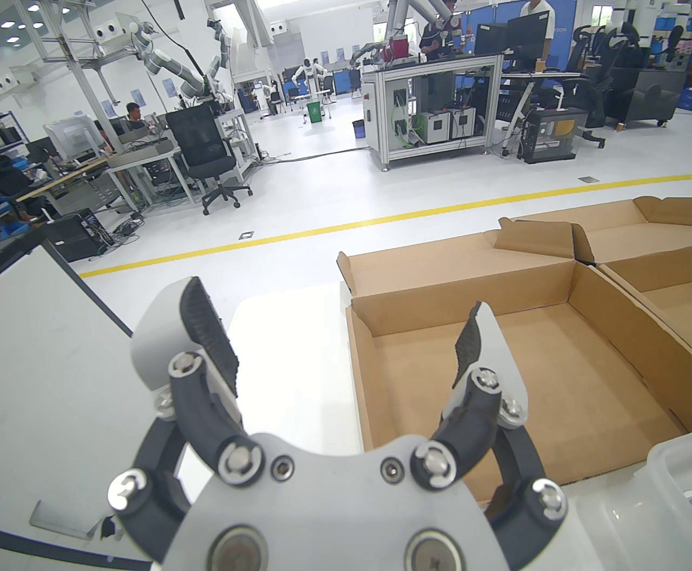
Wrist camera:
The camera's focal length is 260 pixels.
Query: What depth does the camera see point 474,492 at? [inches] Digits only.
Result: 8.5
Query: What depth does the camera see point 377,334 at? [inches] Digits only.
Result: 14.6
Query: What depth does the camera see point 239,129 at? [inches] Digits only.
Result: 139.0
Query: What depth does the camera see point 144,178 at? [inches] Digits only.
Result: 133.6
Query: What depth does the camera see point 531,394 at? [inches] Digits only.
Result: 10.8
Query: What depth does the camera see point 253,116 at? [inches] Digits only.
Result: 224.0
